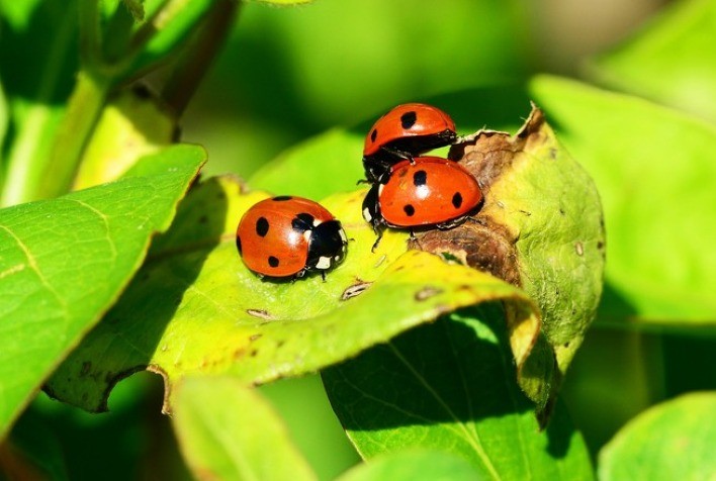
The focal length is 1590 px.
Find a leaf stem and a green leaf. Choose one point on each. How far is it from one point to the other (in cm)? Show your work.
Leaf stem: at (73, 133), depth ~ 10.6 cm
Green leaf: at (263, 315), depth ~ 9.3 cm
Gap in the image plane ~ 1.8 cm
Depth gap = 10.6 - 9.3 = 1.3 cm
Straight-line distance = sqrt(gap in the image plane**2 + depth gap**2) = sqrt(1.8**2 + 1.3**2) = 2.2 cm
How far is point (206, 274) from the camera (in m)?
0.099
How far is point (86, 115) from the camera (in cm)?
10.6
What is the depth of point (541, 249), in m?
0.092
